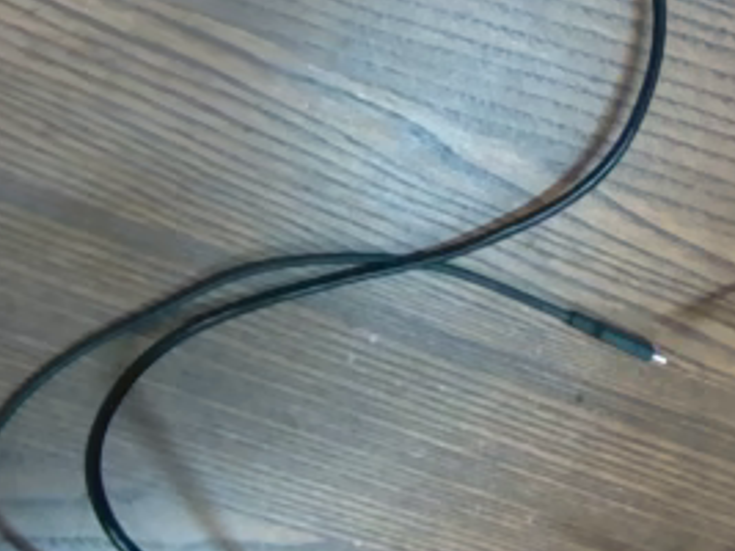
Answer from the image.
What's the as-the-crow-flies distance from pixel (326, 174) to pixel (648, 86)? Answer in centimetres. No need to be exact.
13 cm.

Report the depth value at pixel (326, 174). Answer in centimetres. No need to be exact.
32 cm.

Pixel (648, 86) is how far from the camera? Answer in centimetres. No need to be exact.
33 cm.

